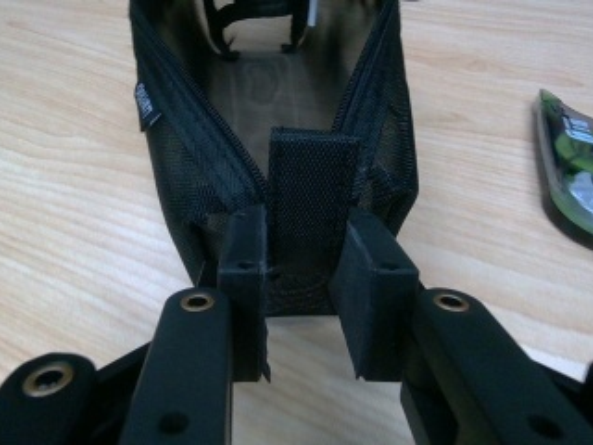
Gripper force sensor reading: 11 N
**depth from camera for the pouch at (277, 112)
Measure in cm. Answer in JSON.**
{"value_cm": 22.6}

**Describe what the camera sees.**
A black two-fingered gripper reaches toward an open, zippered black case on a light wooden surface, with its fingers on either side of a fabric tab. Something with green and black packaging is partly visible at the right edge.

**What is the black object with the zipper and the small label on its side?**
An open black mesh pouch

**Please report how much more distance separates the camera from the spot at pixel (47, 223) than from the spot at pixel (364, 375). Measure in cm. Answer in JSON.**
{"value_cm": 9.0}

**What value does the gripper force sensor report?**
The gripper force sensor reports 11 N.

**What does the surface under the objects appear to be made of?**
Light wood or wood laminate

